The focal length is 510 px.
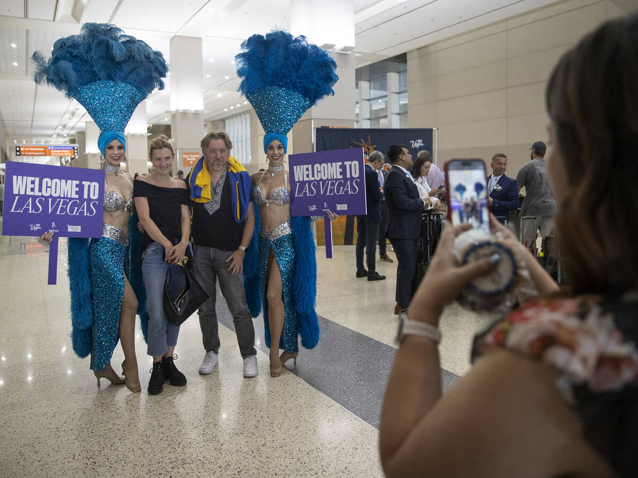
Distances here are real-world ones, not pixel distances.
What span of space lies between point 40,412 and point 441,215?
3.52 metres

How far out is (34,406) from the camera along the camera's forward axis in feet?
9.39

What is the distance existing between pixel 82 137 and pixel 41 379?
3344 centimetres

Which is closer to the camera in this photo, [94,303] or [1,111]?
[94,303]

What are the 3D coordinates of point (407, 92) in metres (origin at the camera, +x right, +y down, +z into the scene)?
(2.59, -4.30, 15.05)

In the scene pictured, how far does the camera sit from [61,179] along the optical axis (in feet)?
9.77

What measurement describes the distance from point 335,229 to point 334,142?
1608mm

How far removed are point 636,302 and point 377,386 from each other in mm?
2570

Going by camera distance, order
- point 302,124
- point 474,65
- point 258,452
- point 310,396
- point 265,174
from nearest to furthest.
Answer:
point 258,452
point 310,396
point 265,174
point 302,124
point 474,65

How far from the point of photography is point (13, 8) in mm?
10772

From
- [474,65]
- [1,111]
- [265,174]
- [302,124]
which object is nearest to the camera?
[265,174]

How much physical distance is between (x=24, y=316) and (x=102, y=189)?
8.39 feet

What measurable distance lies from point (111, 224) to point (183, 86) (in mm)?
11024

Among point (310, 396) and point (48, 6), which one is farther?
point (48, 6)

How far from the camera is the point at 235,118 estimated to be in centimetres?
2768

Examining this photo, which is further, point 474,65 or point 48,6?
point 474,65

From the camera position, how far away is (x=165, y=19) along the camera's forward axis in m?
11.9

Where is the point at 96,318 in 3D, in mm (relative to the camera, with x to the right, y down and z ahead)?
(-1320, 470, 3047)

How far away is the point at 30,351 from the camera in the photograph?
383cm

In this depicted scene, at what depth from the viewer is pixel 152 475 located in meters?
2.16

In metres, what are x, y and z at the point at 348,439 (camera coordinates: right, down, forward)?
(0.14, 0.95, 2.43)

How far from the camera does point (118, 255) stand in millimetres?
3069

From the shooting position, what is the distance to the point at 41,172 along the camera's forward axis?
9.69 ft
